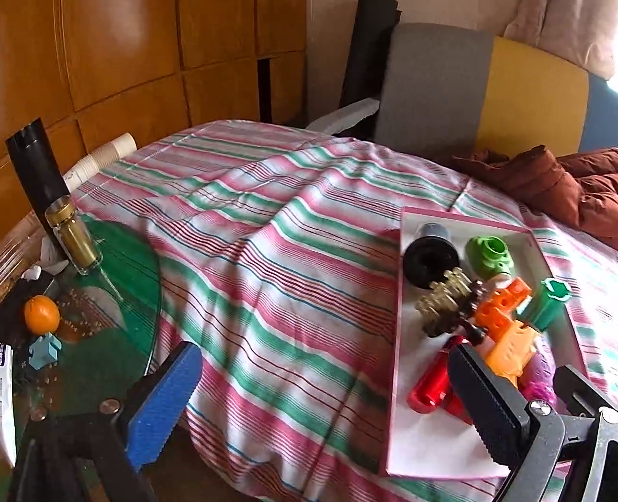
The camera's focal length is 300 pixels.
Question: What distance is the point at (201, 294) from the camera at (centimeters)?
Answer: 27.7 centimeters.

Question: distance the point at (80, 225) and the striped bedspread at (279, 266)
In centimeters, please.
Answer: 27.8 centimeters.

Question: How much farther from the viewer is the point at (459, 181) than the striped bedspread at (279, 266) (centimeters)?
Answer: 14.0 centimeters.

Question: Which object has the greater depth, the point at (333, 303) or the point at (441, 340)?
Answer: The point at (333, 303).

